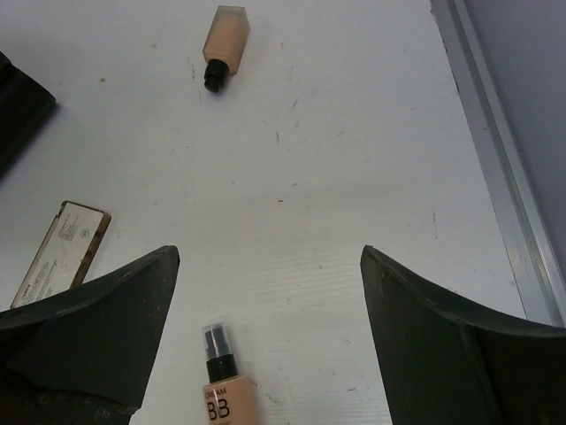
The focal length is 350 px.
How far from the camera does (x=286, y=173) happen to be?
1.121ft

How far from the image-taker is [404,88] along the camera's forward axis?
1.165ft

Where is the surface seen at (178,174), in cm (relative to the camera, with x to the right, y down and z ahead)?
(-10.8, -4.4, 35.5)

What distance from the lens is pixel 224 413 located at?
0.822 feet

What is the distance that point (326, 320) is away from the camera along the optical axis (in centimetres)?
29.6

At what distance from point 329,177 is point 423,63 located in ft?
0.536

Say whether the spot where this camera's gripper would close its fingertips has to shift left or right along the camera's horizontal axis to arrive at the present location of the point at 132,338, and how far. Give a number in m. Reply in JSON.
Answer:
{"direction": "left", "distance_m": 0.041}

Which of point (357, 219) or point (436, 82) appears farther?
point (436, 82)

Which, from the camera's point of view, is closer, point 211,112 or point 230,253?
point 230,253

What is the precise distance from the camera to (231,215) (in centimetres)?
33.5

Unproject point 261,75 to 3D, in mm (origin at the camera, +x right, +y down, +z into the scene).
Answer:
(-24, -157, 381)

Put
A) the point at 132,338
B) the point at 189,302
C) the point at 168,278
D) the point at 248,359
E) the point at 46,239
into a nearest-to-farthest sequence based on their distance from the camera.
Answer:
the point at 132,338 → the point at 168,278 → the point at 248,359 → the point at 189,302 → the point at 46,239

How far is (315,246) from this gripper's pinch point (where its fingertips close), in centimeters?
17.1

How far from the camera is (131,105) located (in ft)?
1.278

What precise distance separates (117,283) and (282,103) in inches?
12.03

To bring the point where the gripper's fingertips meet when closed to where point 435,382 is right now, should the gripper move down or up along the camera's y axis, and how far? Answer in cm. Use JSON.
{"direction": "down", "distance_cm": 2.1}

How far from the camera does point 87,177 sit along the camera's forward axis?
0.368 metres

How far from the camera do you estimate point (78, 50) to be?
425mm

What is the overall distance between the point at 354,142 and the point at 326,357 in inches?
7.91

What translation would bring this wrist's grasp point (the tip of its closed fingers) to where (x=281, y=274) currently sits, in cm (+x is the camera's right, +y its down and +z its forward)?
(0.5, 3.4, 16.3)

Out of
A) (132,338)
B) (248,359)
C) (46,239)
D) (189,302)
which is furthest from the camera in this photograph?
(46,239)

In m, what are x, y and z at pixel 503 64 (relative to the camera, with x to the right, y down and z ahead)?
(0.236, -0.164, 0.366)

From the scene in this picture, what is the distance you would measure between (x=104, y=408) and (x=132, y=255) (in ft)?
0.865

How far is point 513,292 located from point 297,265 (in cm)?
18.2

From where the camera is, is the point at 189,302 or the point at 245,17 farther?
the point at 245,17

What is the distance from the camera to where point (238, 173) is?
34.8cm
